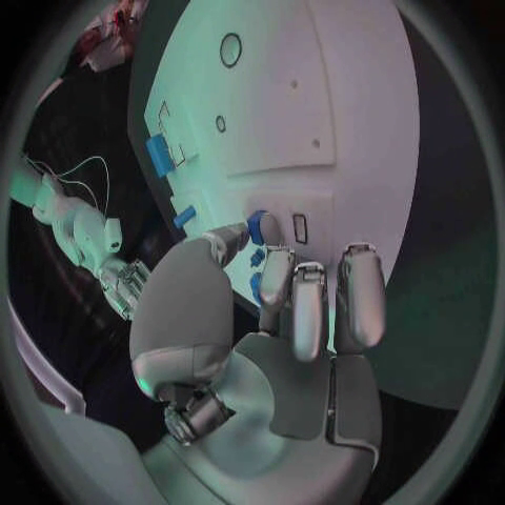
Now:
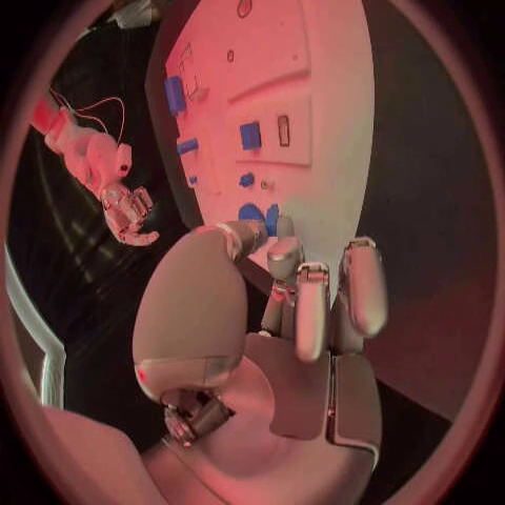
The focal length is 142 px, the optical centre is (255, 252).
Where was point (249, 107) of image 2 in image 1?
[255, 192]
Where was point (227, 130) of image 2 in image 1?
[230, 209]
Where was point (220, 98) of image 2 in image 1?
[215, 171]
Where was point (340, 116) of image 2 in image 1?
[368, 219]
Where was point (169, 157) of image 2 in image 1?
[164, 210]
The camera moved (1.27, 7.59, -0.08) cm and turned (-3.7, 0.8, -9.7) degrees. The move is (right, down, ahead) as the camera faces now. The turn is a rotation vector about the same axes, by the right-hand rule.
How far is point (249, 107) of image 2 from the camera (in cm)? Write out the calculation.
Same point in image 1: (255, 192)
Lens distortion: too large to triangulate
Depth by eye ≈ 12.7 cm
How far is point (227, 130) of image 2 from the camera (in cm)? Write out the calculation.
Same point in image 1: (230, 209)
Lens distortion: too large to triangulate
Depth by eye ≈ 16.6 cm
